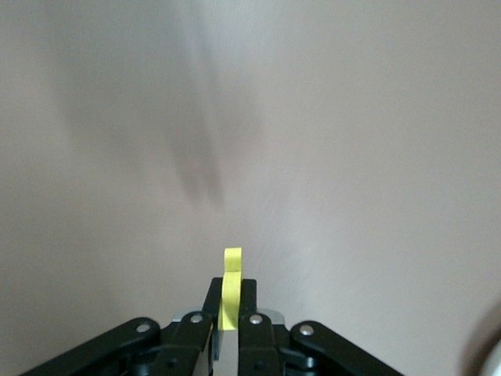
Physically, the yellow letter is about 39mm in length.
